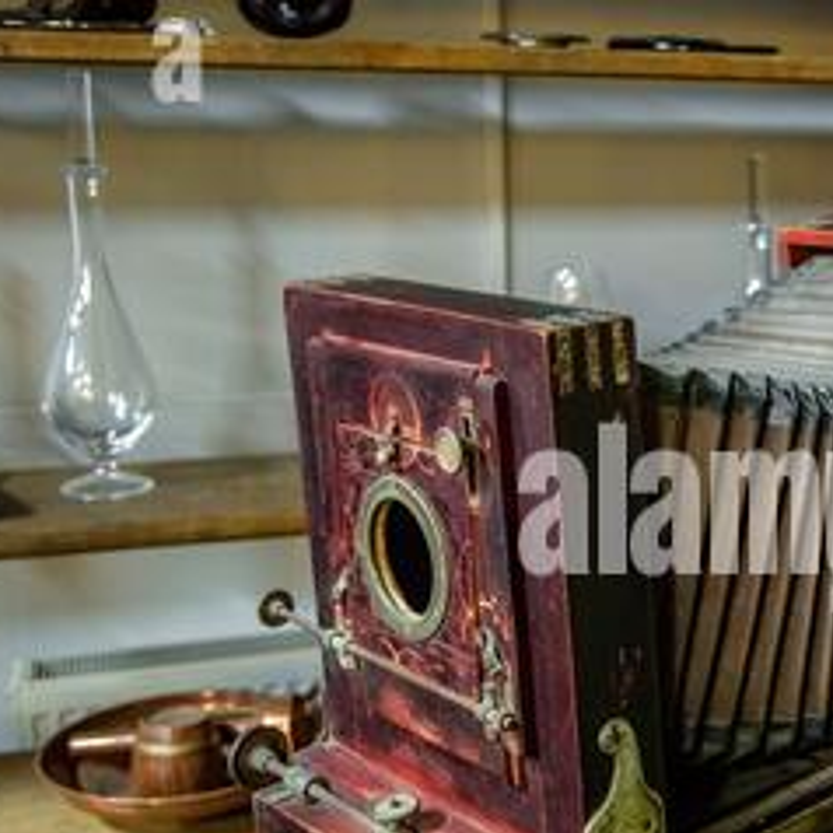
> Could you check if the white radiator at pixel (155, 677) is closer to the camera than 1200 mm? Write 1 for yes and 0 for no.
0
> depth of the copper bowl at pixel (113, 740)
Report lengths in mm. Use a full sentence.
Looking through the camera, the copper bowl at pixel (113, 740) is about 2062 mm away.
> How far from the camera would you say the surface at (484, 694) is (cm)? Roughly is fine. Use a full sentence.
The z-distance from the camera to the surface at (484, 694) is 149 cm.
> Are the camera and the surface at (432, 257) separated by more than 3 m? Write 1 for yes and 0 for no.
0
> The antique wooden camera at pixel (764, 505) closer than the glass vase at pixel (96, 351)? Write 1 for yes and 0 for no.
1
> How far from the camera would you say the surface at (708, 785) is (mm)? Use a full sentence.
From the lens, the surface at (708, 785) is about 1585 mm away.
